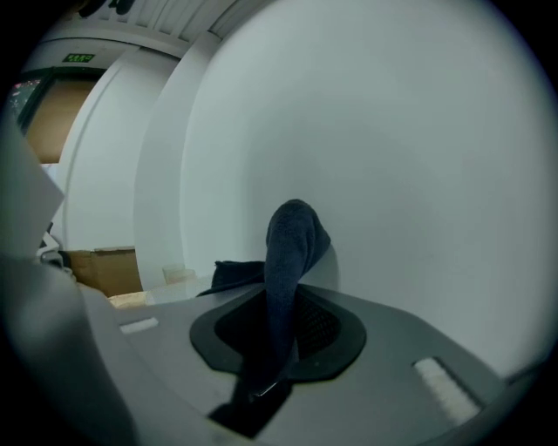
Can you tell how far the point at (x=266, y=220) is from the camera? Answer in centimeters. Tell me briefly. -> The point at (x=266, y=220) sits 17.5 cm from the camera.
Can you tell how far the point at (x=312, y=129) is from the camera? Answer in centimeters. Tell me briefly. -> The point at (x=312, y=129) sits 13.0 cm from the camera.
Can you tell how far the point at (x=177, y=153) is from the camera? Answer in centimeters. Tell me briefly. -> The point at (x=177, y=153) sits 47.0 cm from the camera.
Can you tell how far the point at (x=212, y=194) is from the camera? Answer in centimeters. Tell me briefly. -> The point at (x=212, y=194) sits 27.6 cm from the camera.
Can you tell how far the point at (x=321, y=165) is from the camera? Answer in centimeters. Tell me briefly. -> The point at (x=321, y=165) sits 12.7 cm from the camera.
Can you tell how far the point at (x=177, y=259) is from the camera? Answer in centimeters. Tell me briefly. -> The point at (x=177, y=259) sits 45.2 cm from the camera.
